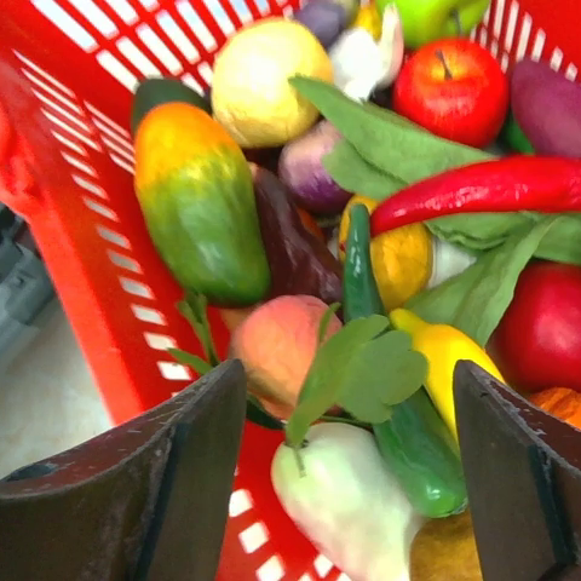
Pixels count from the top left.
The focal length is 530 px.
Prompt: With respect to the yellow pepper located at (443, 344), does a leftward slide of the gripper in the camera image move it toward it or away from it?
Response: Away from it.

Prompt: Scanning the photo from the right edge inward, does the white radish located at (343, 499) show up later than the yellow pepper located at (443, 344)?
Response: Yes.

